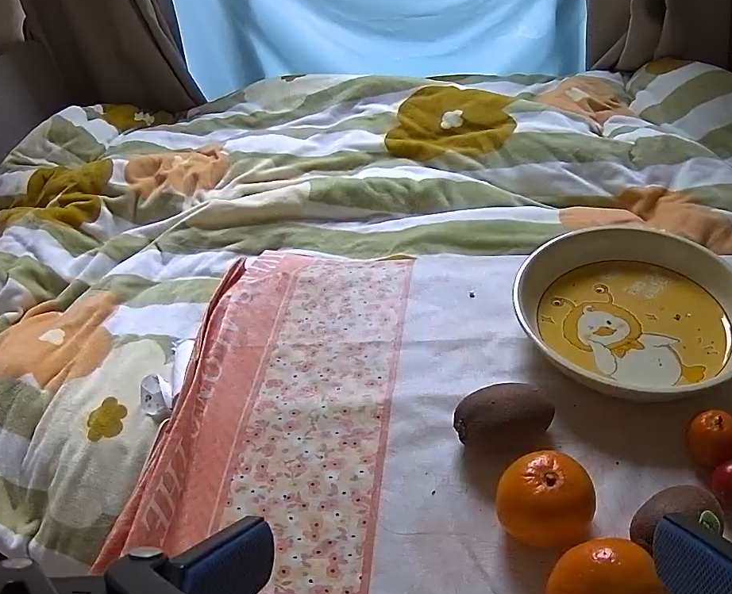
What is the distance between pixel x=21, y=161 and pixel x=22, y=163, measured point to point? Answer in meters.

0.007 m

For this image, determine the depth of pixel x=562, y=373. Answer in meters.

0.418 m

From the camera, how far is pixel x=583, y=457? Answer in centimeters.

35.8 cm

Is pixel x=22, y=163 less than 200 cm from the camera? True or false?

true

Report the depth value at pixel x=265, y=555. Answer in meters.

0.135 m

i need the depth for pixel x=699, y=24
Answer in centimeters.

112.7 cm

